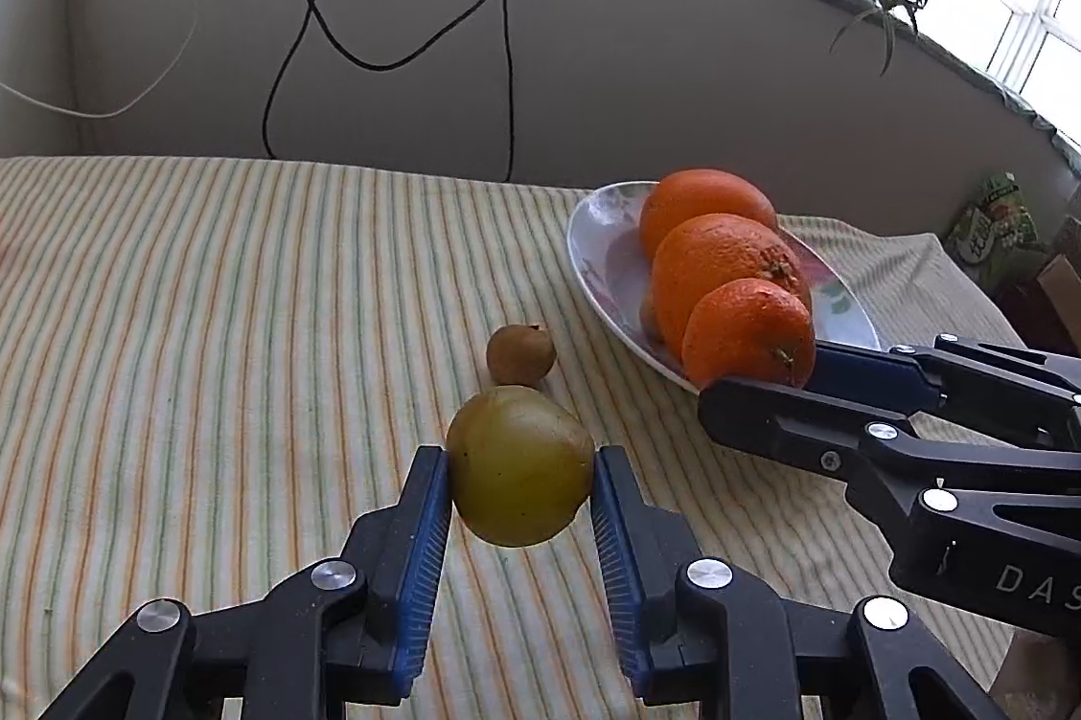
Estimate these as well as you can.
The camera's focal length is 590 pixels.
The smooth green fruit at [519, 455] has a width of 1.1 inches.
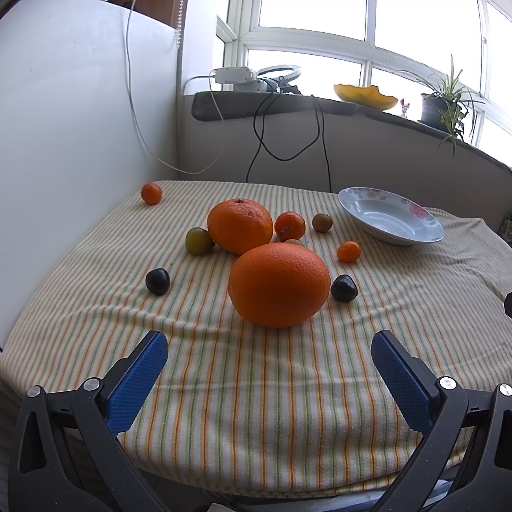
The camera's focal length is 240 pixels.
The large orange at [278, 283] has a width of 2.9 inches.
